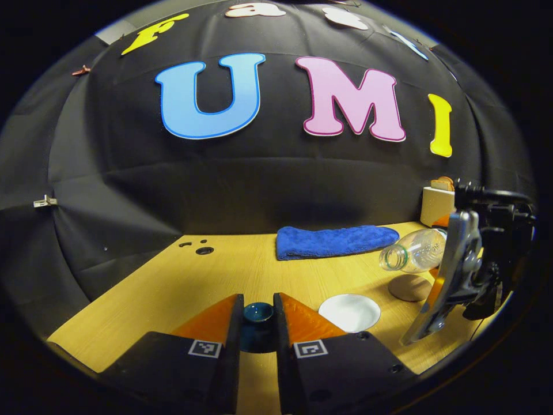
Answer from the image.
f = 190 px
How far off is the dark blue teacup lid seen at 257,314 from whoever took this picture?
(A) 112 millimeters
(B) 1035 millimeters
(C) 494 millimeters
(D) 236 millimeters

(A) 112 millimeters

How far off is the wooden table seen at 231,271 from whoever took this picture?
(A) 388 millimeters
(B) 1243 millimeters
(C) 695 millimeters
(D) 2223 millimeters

(A) 388 millimeters

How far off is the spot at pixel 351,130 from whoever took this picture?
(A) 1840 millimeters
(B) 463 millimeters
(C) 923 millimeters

(B) 463 millimeters

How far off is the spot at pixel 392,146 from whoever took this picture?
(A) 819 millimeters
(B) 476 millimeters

(B) 476 millimeters

